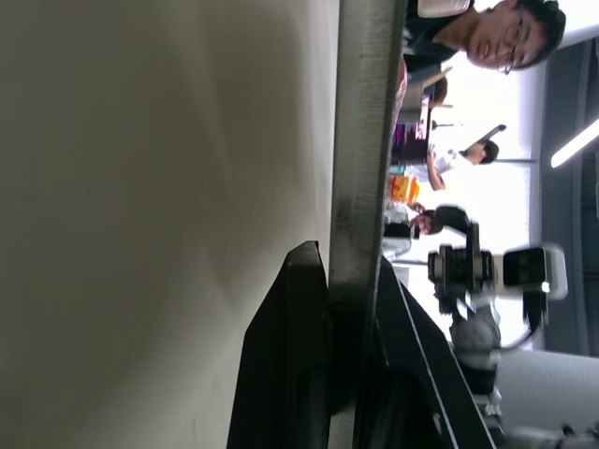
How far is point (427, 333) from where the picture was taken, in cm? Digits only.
6.7

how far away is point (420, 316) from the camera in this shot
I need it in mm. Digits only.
71

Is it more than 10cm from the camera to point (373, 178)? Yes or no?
no

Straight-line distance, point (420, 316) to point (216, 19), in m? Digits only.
0.103

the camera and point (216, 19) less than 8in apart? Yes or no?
yes

